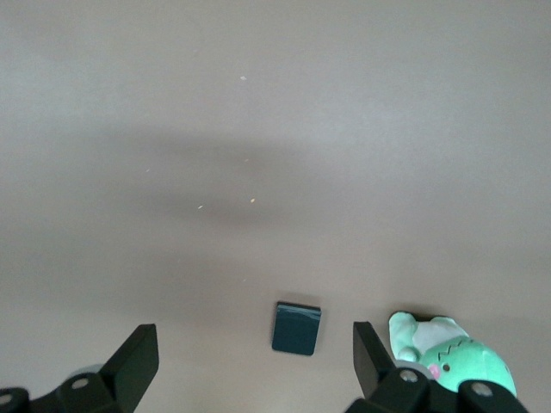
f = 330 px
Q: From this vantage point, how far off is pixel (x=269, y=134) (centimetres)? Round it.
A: Its depth is about 49 cm.
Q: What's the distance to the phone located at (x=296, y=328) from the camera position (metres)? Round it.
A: Its depth is about 0.54 m.
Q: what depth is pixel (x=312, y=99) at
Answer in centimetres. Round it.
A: Estimated at 47 cm.
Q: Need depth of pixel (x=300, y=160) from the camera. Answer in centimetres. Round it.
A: The depth is 49 cm.
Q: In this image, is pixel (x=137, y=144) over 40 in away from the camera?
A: no
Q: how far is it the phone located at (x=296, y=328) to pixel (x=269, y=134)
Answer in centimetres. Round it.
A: It comes to 31 cm.
